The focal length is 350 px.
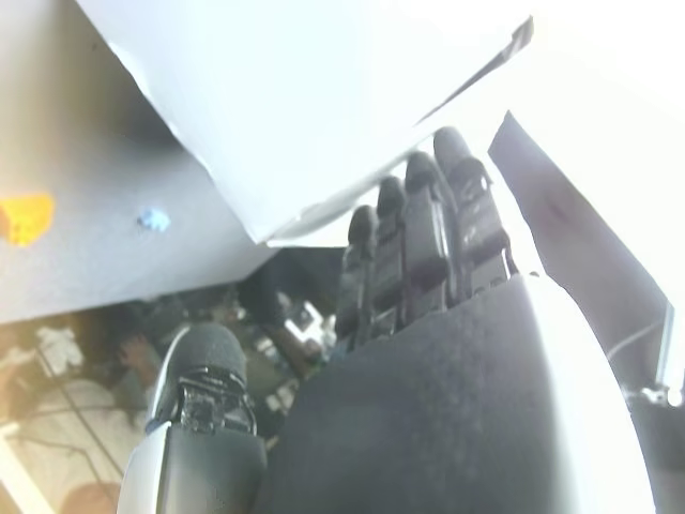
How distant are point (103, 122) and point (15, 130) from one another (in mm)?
51

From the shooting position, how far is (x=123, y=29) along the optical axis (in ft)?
0.502

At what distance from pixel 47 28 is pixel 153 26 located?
83 millimetres

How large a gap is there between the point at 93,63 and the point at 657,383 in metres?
0.635

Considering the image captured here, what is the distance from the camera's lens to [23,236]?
256mm

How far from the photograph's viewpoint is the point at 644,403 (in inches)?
16.92

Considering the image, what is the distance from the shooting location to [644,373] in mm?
455

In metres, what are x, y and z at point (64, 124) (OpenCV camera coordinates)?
(-0.199, -0.098, 0.228)

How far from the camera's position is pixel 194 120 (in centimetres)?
14.8

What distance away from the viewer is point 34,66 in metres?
0.187

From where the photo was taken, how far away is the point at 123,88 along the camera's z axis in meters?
0.234

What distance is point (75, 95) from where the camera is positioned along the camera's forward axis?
21.7 cm

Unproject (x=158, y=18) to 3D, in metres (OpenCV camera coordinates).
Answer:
(-0.088, -0.108, 0.147)

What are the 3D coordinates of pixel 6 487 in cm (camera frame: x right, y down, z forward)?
(-46.3, 27.6, 43.4)

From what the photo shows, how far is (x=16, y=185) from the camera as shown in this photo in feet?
0.791
